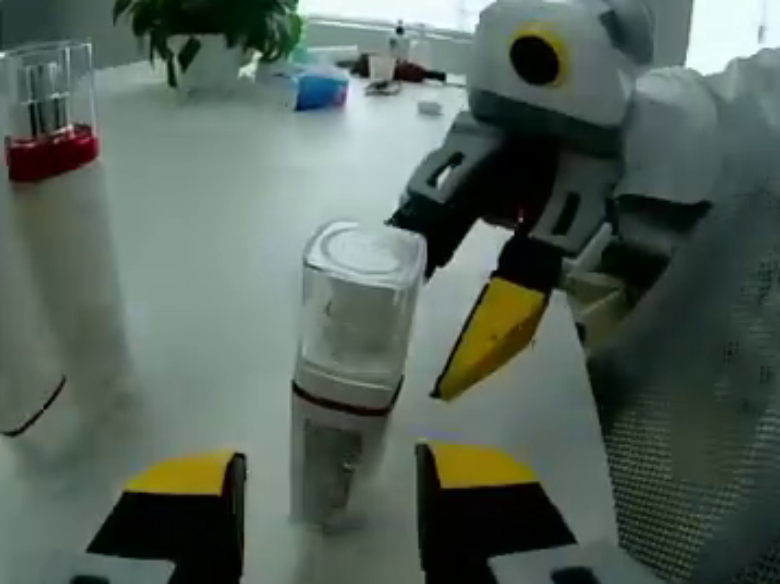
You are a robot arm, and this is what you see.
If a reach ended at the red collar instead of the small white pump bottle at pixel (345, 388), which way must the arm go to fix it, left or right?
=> right
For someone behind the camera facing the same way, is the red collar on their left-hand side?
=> yes
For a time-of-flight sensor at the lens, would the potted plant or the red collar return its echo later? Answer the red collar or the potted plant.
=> the potted plant
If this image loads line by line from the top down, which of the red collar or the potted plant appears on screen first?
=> the potted plant
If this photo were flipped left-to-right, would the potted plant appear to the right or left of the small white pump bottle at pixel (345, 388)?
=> right
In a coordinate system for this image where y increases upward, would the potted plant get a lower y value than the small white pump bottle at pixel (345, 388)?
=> no
